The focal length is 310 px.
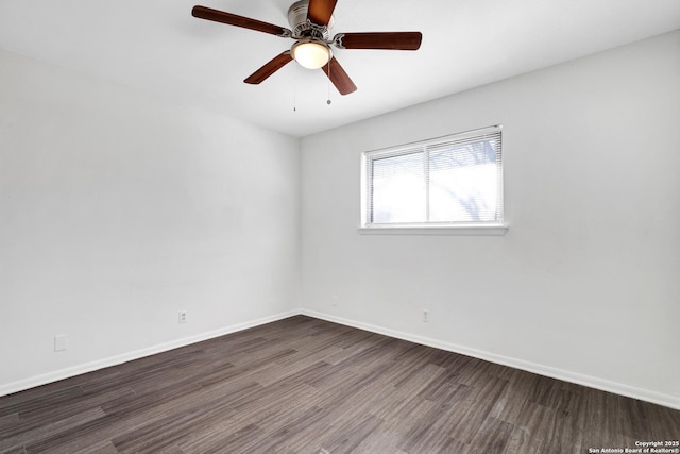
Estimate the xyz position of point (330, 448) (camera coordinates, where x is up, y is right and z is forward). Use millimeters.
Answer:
(-1240, -51, 1731)

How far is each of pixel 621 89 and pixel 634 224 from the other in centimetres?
101

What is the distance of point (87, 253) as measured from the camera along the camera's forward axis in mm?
2684

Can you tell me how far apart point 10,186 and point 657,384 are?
492 cm

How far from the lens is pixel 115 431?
6.17ft

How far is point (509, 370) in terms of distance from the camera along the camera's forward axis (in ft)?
8.74

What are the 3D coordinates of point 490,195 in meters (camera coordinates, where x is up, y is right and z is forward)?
(0.31, 1.44, 2.96)

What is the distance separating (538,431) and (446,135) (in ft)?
8.33

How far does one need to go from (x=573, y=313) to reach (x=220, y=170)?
373 cm

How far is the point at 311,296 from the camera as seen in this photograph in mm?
4449

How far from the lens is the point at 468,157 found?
311 centimetres

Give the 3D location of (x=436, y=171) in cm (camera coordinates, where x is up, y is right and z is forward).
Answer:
(60, 104, 334)

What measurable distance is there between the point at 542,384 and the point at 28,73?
4718mm

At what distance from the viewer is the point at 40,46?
231 centimetres

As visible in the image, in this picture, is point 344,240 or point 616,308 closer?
point 616,308

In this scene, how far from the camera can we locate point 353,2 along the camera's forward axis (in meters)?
1.87

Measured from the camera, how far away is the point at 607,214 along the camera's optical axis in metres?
2.34

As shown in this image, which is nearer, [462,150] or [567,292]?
[567,292]

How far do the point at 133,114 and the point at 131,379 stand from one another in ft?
7.82

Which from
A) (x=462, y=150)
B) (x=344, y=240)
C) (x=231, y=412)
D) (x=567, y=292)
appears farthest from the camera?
(x=344, y=240)

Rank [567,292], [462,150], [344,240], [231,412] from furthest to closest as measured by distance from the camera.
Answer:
[344,240], [462,150], [567,292], [231,412]

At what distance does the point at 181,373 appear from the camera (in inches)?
104

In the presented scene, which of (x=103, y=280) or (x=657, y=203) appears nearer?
(x=657, y=203)
